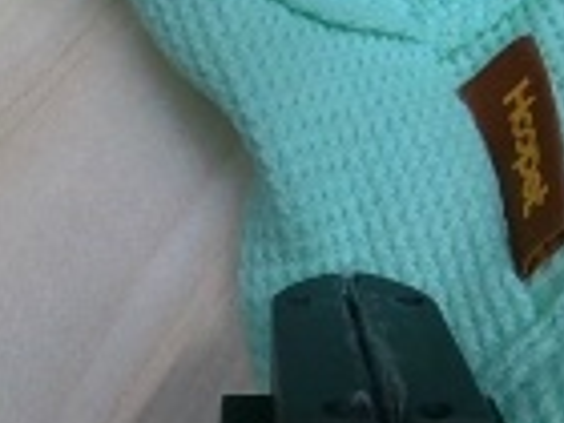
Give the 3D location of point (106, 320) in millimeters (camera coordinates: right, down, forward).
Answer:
(-23, 14, 113)

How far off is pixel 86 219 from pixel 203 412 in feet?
0.10

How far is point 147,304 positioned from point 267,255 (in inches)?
0.86

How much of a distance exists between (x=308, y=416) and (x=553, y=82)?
5.3 centimetres

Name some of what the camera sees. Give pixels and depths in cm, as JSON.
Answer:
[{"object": "brown label", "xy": [521, 179], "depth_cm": 10.1}]

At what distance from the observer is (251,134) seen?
102 mm

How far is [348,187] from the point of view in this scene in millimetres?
100

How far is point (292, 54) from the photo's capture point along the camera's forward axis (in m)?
0.11

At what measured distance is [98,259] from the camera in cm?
11.7

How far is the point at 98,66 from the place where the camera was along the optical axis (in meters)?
0.13

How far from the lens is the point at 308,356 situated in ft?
0.27

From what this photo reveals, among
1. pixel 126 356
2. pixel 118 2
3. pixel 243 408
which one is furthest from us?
pixel 118 2

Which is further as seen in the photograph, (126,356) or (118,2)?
(118,2)

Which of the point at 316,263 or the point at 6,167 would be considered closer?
the point at 316,263

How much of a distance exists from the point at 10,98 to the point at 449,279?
0.224 ft

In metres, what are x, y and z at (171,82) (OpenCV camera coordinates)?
(-0.016, -0.018, 0.124)

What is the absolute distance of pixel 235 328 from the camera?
112mm

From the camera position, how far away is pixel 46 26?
0.13 meters
